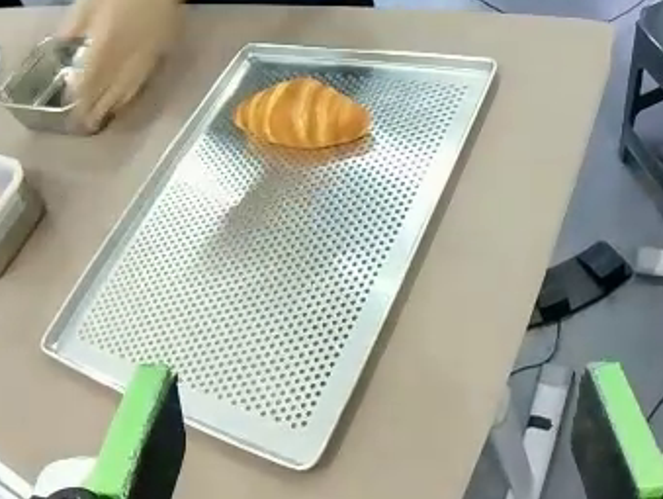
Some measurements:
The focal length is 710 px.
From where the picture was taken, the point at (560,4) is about 194 cm away.
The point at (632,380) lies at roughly 128 cm from the camera.
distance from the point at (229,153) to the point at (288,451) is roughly 32 cm
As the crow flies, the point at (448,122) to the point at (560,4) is 156 cm.
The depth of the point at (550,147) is 57 cm.
